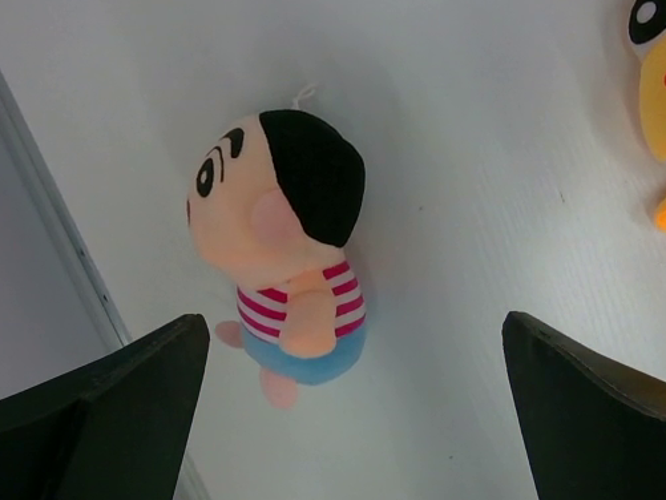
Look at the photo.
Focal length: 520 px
**Question:** From where this photo was taken, how far away is the surface at x=222, y=358?
**Answer:** 41.3 cm

**Question:** Depth of the surface at x=524, y=214 from the viewer?
**Answer:** 31.7 cm

**Question:** Estimate how far the surface at x=524, y=214 lies from the surface at x=475, y=53 in the physical scene.
**Answer:** 10.1 cm

